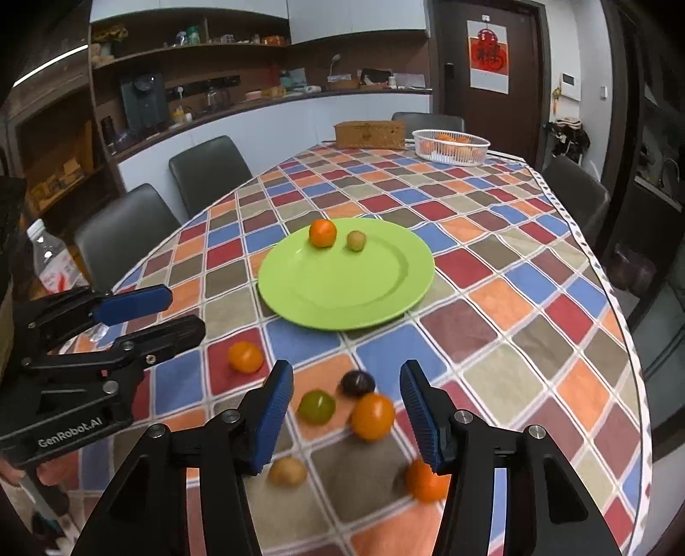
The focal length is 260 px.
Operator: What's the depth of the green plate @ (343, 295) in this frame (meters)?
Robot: It's 0.301 m away.
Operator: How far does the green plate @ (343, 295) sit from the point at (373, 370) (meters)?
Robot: Approximately 0.101 m.
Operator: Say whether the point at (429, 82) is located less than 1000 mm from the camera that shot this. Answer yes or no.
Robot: no
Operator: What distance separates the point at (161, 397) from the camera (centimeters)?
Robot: The camera is 21.6 cm from the point at (161, 397).
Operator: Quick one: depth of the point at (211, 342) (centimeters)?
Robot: Its depth is about 27.0 cm.
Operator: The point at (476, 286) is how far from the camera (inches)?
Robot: I'd estimate 11.7 in.
